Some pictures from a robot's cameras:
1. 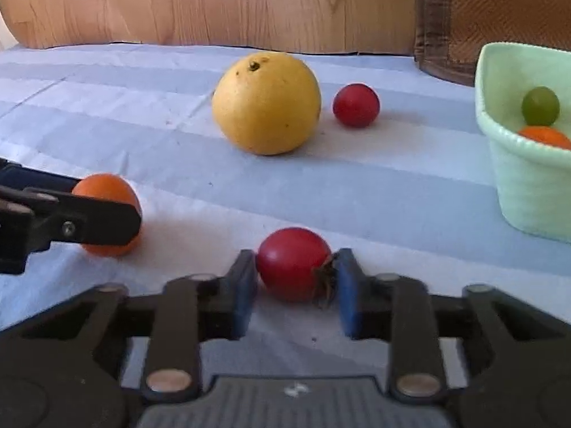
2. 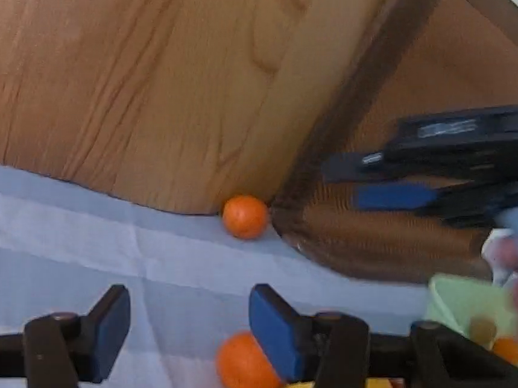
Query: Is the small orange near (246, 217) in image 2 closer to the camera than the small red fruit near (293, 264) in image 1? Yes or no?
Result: no
